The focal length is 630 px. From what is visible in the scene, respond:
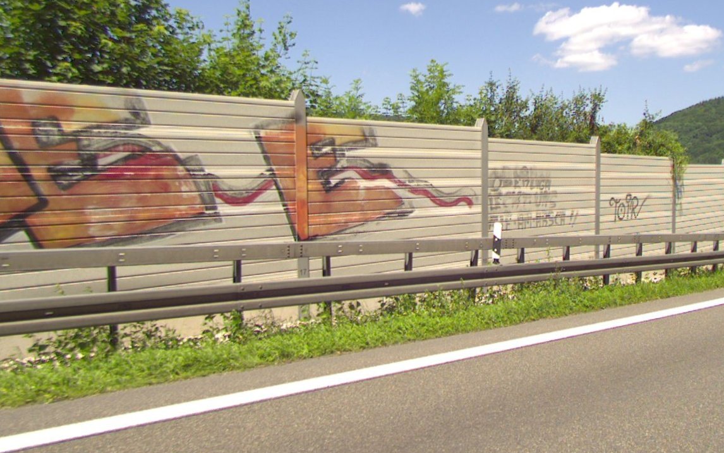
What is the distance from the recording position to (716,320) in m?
8.77

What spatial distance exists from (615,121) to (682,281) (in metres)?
8.02

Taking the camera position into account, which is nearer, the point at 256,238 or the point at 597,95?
the point at 256,238

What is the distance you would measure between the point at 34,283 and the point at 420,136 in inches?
242

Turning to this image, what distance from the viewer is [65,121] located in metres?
7.61

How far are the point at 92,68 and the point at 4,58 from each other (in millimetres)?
2358

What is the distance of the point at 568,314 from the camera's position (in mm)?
9543

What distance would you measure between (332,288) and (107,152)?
3163 mm

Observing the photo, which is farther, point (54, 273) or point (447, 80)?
point (447, 80)

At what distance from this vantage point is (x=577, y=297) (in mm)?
10223

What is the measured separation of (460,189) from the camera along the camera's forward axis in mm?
11447

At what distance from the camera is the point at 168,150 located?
8306 millimetres

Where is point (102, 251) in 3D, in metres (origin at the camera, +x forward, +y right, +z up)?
(6.53, -2.58, -0.23)

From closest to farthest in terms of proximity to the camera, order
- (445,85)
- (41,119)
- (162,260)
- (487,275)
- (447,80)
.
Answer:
(162,260), (41,119), (487,275), (447,80), (445,85)

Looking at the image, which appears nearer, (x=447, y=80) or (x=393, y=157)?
(x=393, y=157)

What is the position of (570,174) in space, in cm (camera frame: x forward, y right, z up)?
(1354, 462, 112)

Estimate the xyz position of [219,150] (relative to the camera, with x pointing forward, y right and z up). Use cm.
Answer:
(871, -192, 100)

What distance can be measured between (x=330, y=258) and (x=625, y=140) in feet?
38.7

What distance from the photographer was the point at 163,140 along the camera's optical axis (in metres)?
8.30

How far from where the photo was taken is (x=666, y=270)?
13797mm

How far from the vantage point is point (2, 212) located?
7.31 m

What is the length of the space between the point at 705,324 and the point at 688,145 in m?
9.56

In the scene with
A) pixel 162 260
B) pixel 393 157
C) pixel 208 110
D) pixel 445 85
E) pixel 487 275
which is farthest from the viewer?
pixel 445 85
